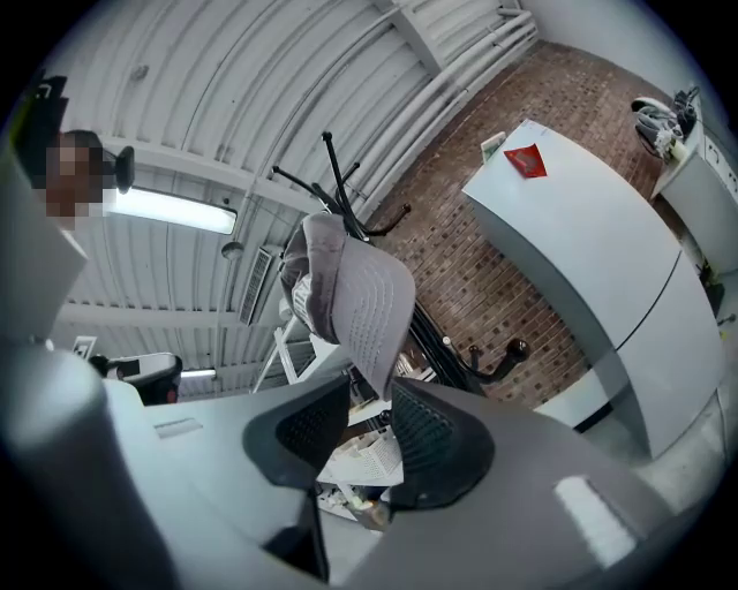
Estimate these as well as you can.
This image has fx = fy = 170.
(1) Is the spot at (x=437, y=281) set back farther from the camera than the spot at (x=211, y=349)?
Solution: Nope.
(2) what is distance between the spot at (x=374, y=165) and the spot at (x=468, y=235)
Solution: 0.98 metres.
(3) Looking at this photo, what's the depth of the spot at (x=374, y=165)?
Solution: 1.31 metres.
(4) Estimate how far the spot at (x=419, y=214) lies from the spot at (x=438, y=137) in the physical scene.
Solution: 0.85 metres.
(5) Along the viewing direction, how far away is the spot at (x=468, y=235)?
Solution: 1.13 metres.
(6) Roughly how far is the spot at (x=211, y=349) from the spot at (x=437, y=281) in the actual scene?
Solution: 3.87 metres.
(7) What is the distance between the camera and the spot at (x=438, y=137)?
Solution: 1.26 metres.
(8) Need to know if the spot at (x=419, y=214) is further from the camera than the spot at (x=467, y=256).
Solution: Yep.
